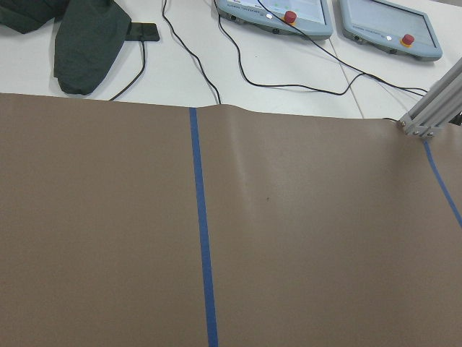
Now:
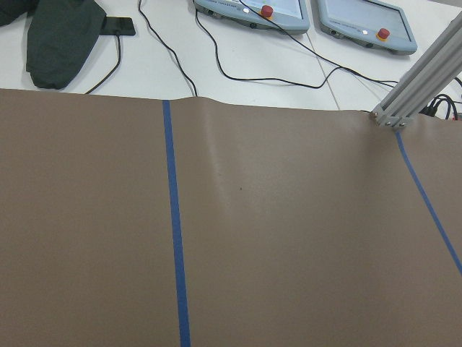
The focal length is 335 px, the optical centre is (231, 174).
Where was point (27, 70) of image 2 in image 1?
[54, 76]
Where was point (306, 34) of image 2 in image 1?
[329, 40]
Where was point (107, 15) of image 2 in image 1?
[132, 21]
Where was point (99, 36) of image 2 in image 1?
[125, 42]
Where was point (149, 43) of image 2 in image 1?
[173, 48]
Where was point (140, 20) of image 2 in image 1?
[164, 26]
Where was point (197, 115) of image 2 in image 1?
[223, 122]
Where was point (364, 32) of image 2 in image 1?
[388, 38]
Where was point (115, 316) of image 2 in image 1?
[144, 326]
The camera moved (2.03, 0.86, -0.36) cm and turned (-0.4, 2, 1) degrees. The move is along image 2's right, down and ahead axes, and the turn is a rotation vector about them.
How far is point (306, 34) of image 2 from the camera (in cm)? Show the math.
Match in image 1: (329, 40)
Lens distortion: small
Corrected for the turn = (329, 40) rotated by (0.4, -2, -1) degrees = (314, 37)
Parallax in x = 314 - 306 = 8 px, too small to triangulate
Depth ~ 89.1 cm
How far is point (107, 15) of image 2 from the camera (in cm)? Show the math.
Match in image 1: (132, 21)
Lens distortion: small
Corrected for the turn = (132, 21) rotated by (0.4, -2, -1) degrees = (116, 18)
Parallax in x = 116 - 107 = 9 px, too small to triangulate
Depth ~ 72.6 cm
